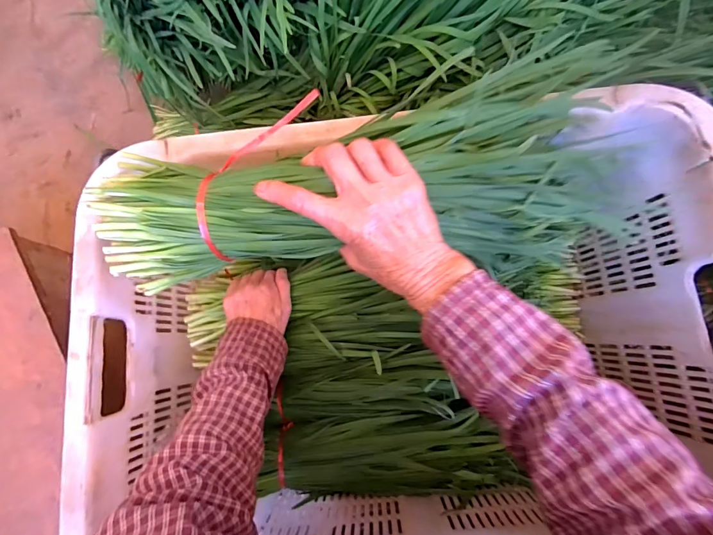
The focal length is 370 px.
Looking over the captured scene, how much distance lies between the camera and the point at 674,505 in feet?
0.64

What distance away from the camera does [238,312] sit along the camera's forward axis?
0.48m

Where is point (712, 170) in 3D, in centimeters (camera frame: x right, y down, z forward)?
(35.4, -9.7, 36.5)

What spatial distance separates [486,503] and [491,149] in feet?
1.40

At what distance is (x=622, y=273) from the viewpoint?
50.3 cm

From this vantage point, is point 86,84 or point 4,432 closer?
point 4,432

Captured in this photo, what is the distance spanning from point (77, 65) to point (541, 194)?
1.03 m

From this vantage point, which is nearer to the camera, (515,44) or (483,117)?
(483,117)

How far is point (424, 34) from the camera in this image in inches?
17.02

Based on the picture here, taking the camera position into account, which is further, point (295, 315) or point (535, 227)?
point (295, 315)

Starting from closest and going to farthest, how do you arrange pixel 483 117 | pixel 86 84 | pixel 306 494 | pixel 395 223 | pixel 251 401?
pixel 395 223, pixel 483 117, pixel 251 401, pixel 306 494, pixel 86 84

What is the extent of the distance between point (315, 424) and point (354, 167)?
37.8 cm

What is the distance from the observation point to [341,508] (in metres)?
0.48

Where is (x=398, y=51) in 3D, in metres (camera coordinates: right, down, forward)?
(0.053, -0.271, 0.461)

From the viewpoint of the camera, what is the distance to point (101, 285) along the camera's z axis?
39.0cm

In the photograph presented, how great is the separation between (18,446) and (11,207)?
601 mm

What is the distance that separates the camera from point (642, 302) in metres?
0.47

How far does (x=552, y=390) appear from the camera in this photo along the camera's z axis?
23.4 centimetres

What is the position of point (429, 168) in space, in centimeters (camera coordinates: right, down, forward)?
(5.9, -7.9, 29.3)

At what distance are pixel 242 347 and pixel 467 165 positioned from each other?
1.057ft

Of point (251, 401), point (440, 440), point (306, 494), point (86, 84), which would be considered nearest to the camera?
point (251, 401)

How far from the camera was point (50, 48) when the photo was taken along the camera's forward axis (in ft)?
2.79

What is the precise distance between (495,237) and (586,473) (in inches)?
7.05
